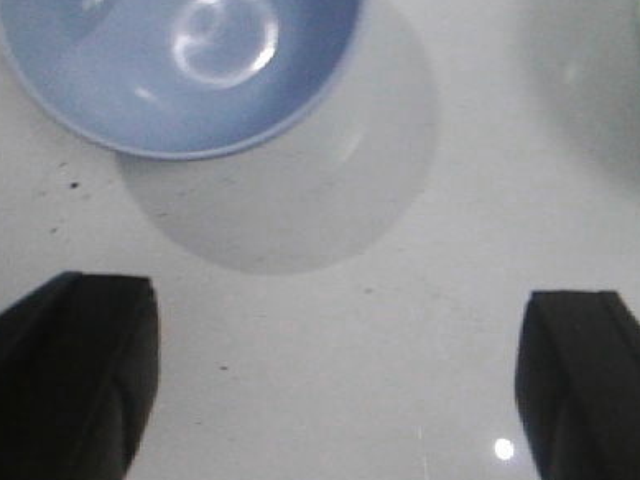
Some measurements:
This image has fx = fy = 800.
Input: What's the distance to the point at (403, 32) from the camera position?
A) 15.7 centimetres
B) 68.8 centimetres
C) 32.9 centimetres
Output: C
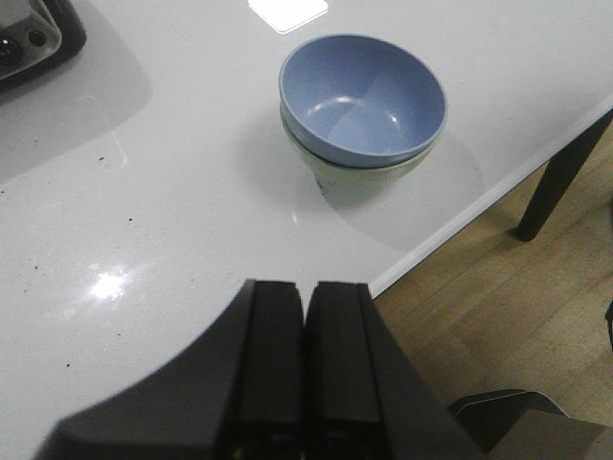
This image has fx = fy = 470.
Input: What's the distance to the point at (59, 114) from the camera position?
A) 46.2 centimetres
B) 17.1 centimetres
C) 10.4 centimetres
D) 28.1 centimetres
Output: A
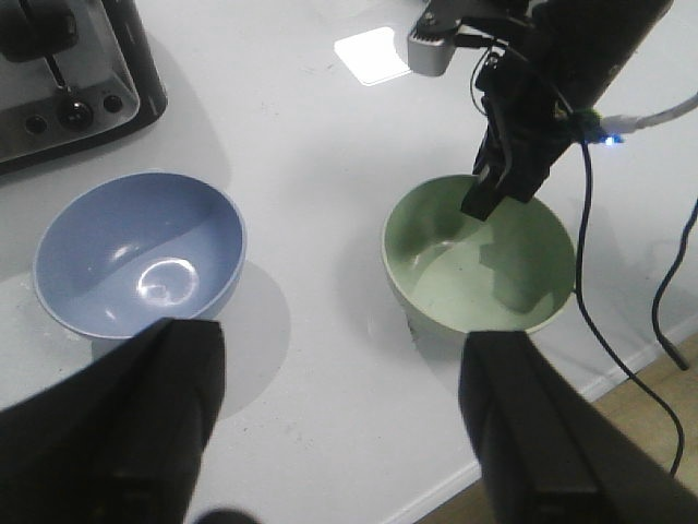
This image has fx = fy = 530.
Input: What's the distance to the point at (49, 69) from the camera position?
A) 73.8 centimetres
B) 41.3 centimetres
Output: B
